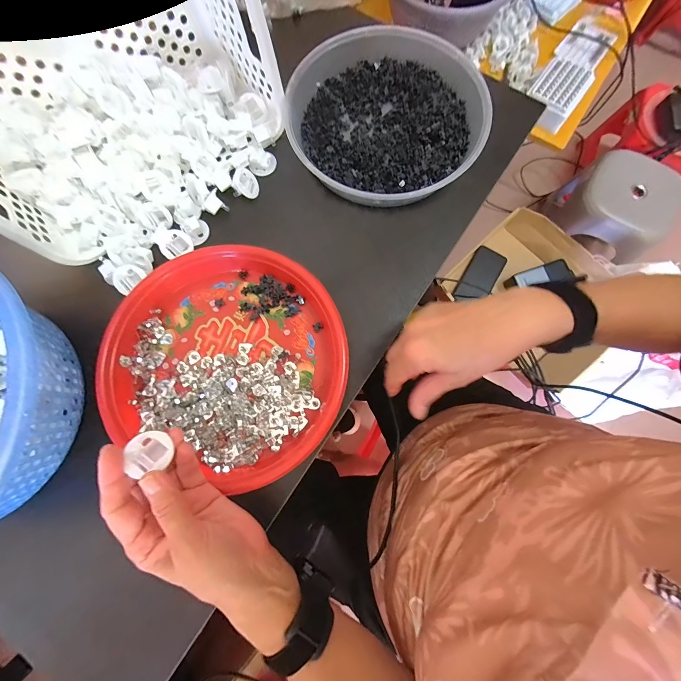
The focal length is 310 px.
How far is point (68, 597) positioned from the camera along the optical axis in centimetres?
29.9

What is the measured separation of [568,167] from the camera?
122.6 cm

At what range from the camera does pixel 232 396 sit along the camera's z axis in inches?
12.50

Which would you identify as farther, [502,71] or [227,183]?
[502,71]

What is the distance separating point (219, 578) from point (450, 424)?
0.996 ft

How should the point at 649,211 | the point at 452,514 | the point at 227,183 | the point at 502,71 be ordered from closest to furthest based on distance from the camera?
the point at 452,514
the point at 227,183
the point at 502,71
the point at 649,211

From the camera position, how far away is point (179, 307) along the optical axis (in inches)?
13.45

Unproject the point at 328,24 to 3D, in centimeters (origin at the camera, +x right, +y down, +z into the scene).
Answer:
(-1.6, -43.5, 42.5)

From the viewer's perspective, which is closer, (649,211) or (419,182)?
(419,182)

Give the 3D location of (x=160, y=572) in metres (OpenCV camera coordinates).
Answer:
(-0.128, 0.164, 0.219)

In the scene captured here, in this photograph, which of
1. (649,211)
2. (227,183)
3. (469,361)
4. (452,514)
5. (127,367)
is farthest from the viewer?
(649,211)

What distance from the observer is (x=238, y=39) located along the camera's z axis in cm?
33.4

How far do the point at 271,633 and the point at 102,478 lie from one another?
0.174 meters

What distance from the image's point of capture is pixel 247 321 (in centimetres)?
33.8

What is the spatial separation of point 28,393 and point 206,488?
15.1cm

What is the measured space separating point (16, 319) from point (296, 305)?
0.743ft

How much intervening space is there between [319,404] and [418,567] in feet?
0.587

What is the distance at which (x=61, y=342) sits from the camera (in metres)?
0.307

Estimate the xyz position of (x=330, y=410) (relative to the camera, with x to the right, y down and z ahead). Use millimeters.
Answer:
(-9, 69, 305)

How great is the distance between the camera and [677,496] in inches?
6.95

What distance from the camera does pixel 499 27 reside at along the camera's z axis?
72.6 cm

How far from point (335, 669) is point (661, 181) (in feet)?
4.367

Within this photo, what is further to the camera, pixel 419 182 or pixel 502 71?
pixel 502 71
